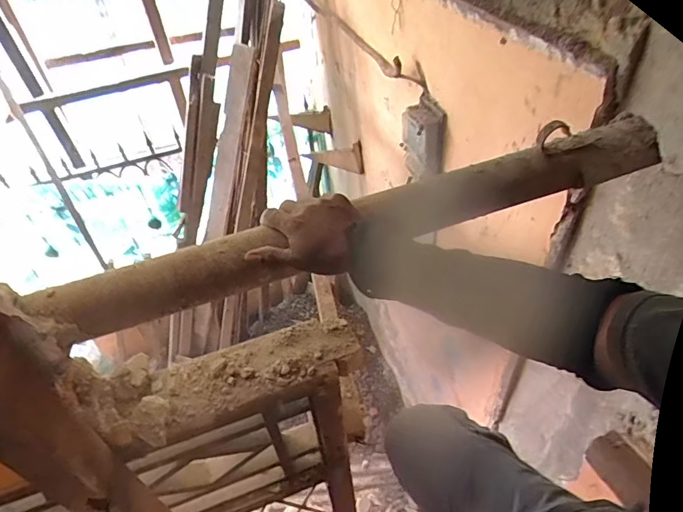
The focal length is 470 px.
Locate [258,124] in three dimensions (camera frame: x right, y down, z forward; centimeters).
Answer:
(-36.5, -57.8, 206.3)

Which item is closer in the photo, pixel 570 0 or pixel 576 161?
pixel 576 161

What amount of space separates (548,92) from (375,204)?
0.530 metres

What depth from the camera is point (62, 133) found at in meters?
2.186

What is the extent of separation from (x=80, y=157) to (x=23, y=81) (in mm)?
381

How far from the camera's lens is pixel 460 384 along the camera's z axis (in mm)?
1953

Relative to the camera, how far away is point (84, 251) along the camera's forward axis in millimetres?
2464

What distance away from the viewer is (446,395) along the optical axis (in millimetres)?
2069

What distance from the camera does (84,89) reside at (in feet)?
7.313

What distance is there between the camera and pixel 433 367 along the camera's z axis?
2.132 metres

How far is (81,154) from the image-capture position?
2264 millimetres

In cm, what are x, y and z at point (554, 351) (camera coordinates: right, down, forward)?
(21.5, 9.7, 47.4)

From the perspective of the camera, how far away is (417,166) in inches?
55.79

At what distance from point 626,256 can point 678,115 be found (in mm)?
269

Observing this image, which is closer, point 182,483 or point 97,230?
point 182,483

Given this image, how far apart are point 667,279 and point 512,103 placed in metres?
0.458

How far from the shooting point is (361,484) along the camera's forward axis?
2649mm

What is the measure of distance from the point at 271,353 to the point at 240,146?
1.632 m

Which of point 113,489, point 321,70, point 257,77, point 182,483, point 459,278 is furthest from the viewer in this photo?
point 321,70

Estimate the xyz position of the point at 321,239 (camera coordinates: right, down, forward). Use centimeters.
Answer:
(-2.3, -1.9, 53.9)

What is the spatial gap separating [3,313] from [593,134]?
0.734m

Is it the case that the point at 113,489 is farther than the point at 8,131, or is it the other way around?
the point at 8,131

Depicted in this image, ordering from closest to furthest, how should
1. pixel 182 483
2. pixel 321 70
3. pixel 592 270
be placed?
pixel 182 483
pixel 592 270
pixel 321 70
